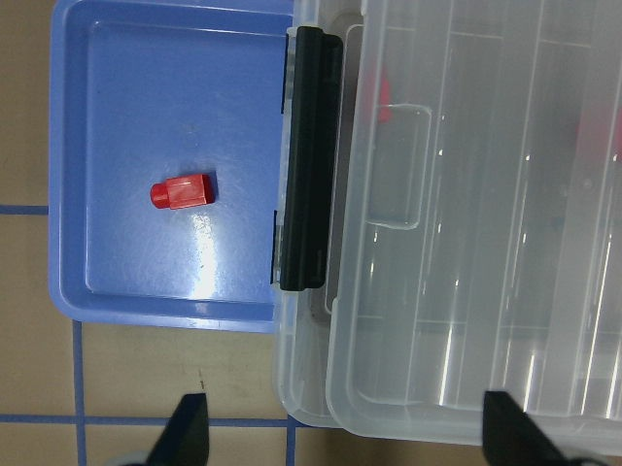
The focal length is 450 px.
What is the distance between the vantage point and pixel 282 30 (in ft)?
1.495

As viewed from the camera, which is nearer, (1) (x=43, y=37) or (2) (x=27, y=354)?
(1) (x=43, y=37)

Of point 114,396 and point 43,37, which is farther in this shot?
point 114,396

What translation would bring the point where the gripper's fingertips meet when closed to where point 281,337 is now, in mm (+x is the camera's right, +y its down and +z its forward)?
(-36, 18, 165)

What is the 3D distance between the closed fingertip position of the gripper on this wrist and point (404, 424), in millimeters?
196

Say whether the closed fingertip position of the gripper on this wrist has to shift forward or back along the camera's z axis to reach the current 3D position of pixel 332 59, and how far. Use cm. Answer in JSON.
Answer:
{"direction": "forward", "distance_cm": 14.8}

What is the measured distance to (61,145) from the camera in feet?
1.477

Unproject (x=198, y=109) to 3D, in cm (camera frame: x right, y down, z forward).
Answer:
(-12.2, -12.9, 47.1)

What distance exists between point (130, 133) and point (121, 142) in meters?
0.013

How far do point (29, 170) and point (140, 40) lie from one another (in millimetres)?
181

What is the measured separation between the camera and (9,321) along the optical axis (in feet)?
1.617

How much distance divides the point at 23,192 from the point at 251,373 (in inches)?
12.33

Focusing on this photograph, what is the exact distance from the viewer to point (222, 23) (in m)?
0.454

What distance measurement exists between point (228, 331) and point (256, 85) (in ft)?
0.876

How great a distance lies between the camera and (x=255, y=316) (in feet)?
1.575

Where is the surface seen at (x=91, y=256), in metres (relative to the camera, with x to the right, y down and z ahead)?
(-0.241, 0.026, 0.486)

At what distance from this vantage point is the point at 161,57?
0.464 metres

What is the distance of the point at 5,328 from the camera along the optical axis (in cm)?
49.4

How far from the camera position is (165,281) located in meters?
0.491

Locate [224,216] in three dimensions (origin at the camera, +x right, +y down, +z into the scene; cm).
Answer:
(-9.8, -1.8, 48.4)

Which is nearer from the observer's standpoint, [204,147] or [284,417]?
[204,147]

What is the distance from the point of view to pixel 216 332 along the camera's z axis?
19.64 inches

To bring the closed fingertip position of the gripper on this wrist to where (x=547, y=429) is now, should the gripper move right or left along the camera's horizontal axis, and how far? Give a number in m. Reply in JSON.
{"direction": "right", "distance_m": 0.172}

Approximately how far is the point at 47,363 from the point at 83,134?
0.257m

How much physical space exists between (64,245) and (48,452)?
0.815 feet
